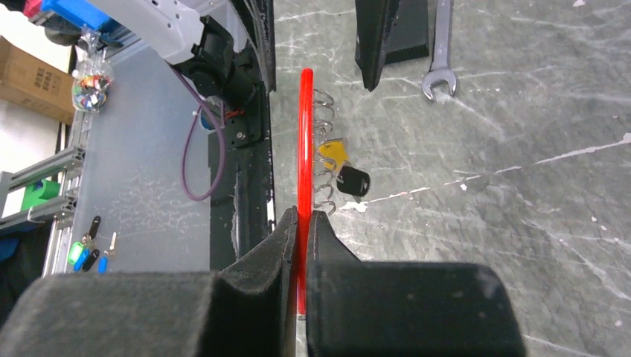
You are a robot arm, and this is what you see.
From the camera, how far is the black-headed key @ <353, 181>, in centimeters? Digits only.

43.5

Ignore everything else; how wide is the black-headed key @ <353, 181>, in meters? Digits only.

0.035

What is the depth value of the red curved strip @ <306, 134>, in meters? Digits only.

0.151

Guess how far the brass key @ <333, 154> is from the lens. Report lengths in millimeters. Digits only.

464

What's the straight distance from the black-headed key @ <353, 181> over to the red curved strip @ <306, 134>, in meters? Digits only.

0.290

